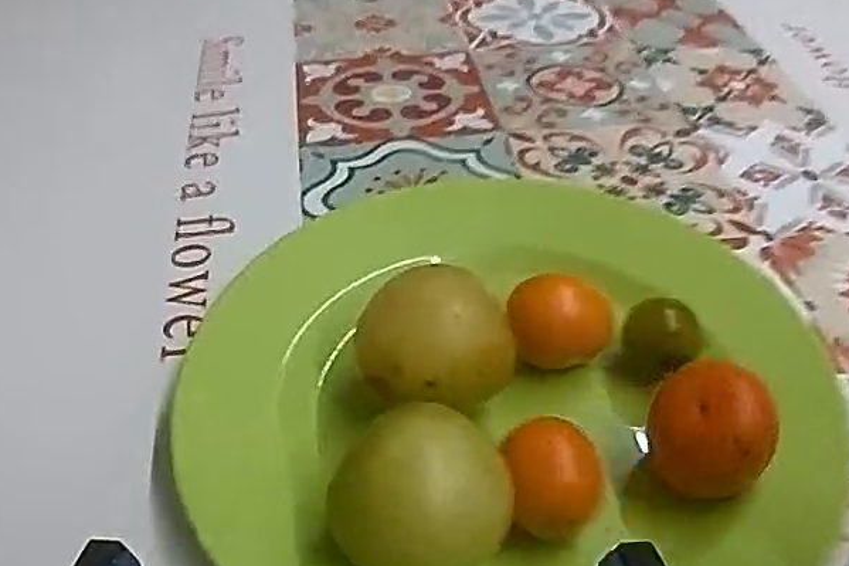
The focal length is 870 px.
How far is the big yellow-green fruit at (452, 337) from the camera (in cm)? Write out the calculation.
Physical size ≈ 4.8 cm
Edge pixels: (355, 337), (512, 337)
Size in pixels = 512 - 355 = 157 px
Depth = focal length × physical size / size in pixels = 870 × 4.8 / 157 = 26.6 cm
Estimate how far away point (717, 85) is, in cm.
45.5
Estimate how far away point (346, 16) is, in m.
0.524
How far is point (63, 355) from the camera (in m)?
0.319
